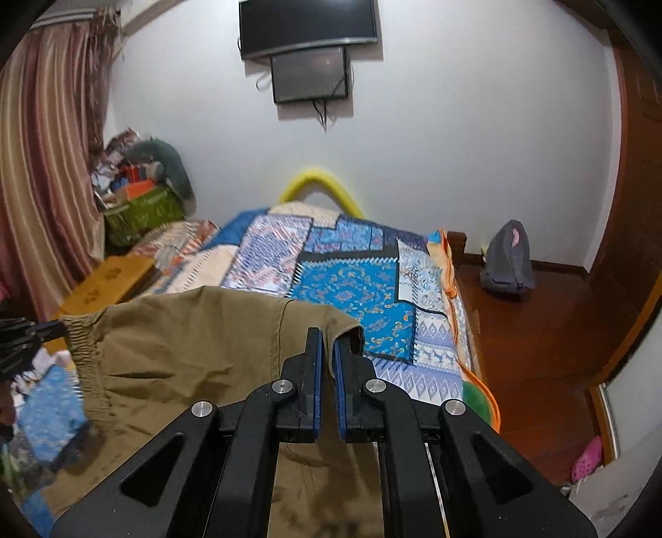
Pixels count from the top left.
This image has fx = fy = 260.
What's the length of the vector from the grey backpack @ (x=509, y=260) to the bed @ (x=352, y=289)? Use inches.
About 45.8 inches, straight-line.
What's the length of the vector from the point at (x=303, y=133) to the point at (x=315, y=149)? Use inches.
About 4.6 inches, straight-line.
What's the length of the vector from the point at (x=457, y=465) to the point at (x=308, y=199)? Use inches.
About 59.9 inches, straight-line.
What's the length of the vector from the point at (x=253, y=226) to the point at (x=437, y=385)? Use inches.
About 23.6 inches, straight-line.
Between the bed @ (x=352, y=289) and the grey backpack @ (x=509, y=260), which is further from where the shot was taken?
The grey backpack, it's more distant.
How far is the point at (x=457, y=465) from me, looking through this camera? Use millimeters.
44 millimeters, roughly.
